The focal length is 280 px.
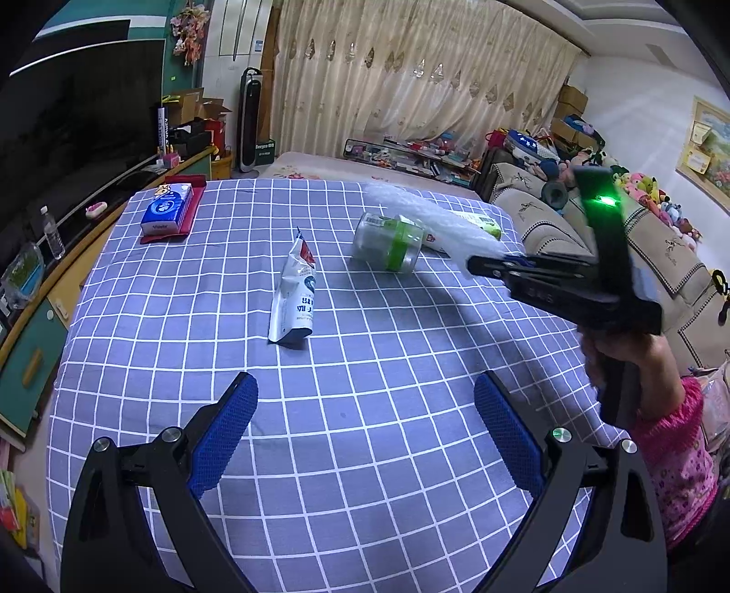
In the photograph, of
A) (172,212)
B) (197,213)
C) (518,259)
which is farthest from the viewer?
(197,213)

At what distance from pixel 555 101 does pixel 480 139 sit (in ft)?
3.44

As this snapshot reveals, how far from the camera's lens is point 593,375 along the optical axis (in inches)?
6.56

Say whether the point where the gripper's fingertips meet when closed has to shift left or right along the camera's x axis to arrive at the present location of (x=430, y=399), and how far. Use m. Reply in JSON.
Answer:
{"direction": "right", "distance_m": 0.053}

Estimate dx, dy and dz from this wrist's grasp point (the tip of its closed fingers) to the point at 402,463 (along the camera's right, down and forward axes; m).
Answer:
(0.027, 0.075, 0.036)

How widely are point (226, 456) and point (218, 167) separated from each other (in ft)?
7.34

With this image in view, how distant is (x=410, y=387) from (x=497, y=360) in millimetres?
100

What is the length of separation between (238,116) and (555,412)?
97.81 inches

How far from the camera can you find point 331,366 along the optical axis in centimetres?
21.0

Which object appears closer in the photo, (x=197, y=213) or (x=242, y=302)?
(x=242, y=302)

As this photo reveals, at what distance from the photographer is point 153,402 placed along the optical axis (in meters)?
0.15

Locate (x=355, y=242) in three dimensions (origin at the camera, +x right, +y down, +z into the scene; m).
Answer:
(-0.008, -0.062, 0.295)

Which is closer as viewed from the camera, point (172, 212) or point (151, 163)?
point (172, 212)

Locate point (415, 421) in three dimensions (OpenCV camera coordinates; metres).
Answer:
(0.038, 0.088, 0.191)

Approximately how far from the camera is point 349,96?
2133 mm

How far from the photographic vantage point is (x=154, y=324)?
19.5 centimetres

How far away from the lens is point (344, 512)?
136 mm

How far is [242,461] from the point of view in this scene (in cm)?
14.5

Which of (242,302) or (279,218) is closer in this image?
(242,302)

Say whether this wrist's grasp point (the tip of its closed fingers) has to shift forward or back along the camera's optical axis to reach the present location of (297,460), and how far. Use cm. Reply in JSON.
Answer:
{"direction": "forward", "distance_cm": 2.4}

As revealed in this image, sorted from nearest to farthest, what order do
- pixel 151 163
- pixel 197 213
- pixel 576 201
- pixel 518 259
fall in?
pixel 518 259 → pixel 197 213 → pixel 151 163 → pixel 576 201

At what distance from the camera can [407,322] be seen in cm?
25.9

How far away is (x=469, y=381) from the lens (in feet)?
0.74

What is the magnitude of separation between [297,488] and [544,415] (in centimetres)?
22.2

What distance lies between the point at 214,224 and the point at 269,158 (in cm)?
230.8

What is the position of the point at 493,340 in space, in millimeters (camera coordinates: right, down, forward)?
(134, 41, 265)

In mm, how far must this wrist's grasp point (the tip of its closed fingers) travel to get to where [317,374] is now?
82
